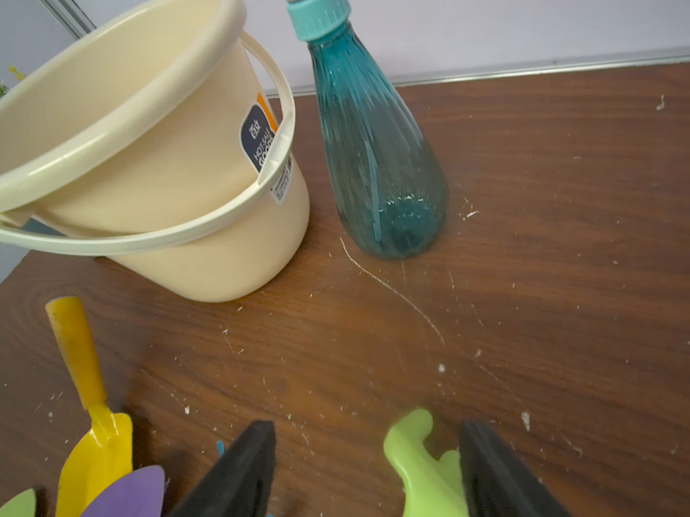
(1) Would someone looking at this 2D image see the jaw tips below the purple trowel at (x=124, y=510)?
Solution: No.
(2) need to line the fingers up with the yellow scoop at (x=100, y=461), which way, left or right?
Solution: Going by the photo, left.
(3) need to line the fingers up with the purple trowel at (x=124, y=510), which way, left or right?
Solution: Going by the photo, left.
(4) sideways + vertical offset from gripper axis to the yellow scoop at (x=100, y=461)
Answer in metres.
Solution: Move 0.218 metres left and 0.177 metres down.
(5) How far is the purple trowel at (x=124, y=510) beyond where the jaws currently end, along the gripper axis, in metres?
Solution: Around 0.064 metres forward.
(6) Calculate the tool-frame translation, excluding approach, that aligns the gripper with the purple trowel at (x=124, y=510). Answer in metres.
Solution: Move 0.168 metres left and 0.168 metres down.
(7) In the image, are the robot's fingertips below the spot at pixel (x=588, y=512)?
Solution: No.
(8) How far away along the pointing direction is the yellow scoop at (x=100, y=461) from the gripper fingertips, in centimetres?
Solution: Approx. 10.2 centimetres.
